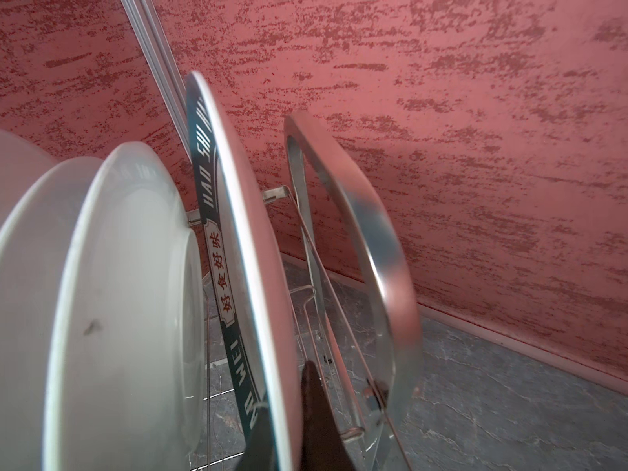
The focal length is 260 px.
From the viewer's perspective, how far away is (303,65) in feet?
1.118

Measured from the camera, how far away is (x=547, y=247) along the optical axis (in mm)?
351

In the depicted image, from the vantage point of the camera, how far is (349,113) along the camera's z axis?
13.95 inches

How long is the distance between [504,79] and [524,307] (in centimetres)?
31.7

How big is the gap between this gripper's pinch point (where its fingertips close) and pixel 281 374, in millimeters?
36

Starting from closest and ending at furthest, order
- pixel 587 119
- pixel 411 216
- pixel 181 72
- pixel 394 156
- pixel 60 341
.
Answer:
pixel 60 341, pixel 587 119, pixel 394 156, pixel 411 216, pixel 181 72

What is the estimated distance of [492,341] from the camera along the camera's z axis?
1.527ft

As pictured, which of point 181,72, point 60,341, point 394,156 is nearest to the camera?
point 60,341

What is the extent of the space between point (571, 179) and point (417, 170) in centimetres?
14.5

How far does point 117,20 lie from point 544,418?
2.686ft

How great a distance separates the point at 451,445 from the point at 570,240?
282mm

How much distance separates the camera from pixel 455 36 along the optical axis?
25.8cm

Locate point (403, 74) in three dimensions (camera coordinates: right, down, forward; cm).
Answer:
(9.6, -16.5, 29.6)

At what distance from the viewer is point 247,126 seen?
45.7 cm

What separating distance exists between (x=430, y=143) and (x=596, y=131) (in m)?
0.134

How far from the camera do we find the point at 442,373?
0.439m

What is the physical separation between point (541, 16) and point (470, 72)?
0.180 feet

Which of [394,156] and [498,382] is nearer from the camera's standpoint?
[394,156]

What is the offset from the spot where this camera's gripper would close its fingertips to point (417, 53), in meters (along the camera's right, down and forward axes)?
(0.115, -0.223, 0.184)

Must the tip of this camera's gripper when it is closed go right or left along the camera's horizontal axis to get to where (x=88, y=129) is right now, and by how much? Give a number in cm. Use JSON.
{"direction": "left", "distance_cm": 34.3}

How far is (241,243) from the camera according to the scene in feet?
0.214

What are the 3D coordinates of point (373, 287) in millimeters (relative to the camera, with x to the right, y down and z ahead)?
(21, 17, 97)

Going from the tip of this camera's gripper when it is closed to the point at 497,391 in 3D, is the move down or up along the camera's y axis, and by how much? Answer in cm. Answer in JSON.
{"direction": "down", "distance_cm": 16.3}

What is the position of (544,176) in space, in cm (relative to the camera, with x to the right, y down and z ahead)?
(24.0, -5.8, 30.2)

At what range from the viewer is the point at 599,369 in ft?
1.396

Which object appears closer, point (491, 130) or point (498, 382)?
point (491, 130)
